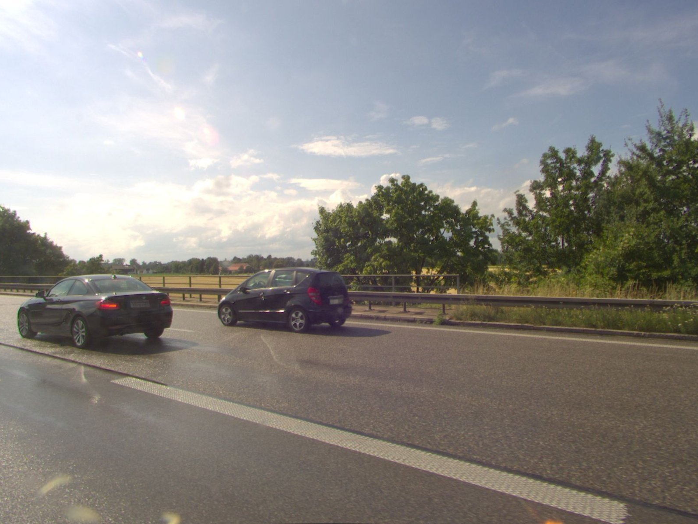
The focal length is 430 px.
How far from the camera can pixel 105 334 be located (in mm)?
7956

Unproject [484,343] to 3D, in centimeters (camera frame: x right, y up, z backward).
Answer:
(277, -161, -896)

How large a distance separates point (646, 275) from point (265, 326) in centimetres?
1181

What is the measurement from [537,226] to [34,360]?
16.5 m

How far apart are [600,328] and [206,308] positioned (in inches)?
537

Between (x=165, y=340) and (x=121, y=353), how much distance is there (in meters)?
1.42

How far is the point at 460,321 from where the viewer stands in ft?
40.4

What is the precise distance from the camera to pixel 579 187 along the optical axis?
1818cm

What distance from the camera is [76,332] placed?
27.6 feet

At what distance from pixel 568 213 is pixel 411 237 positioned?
8308mm

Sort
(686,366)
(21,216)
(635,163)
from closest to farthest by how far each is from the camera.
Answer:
(686,366) → (635,163) → (21,216)

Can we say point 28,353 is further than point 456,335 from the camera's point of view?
No

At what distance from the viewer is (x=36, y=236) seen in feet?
161

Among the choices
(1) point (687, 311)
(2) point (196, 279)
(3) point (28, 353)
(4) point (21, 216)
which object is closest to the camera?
(3) point (28, 353)

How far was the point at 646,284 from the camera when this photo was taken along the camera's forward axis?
1381 centimetres

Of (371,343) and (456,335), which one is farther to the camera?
(456,335)

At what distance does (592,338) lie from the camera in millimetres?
9795

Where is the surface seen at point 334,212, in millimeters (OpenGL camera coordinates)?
(-879, 2747, -24923)

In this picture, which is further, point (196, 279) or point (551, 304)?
point (196, 279)

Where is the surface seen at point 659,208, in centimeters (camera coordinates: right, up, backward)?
(1018, 168, -1465)

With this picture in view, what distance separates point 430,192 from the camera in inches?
961

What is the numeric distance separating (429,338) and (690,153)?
35.0 ft

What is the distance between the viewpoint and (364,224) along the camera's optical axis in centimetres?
2206
